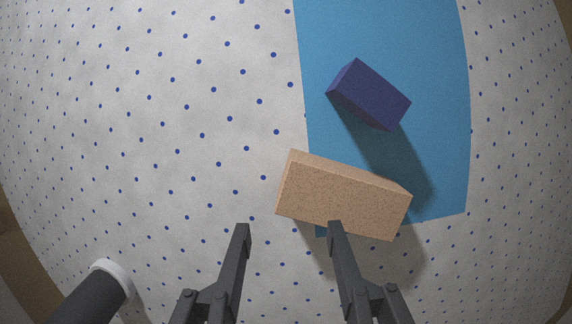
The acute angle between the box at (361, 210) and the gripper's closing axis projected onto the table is 19°.
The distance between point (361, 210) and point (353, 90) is 104 mm.
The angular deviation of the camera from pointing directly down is 12°.
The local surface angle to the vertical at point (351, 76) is 90°.
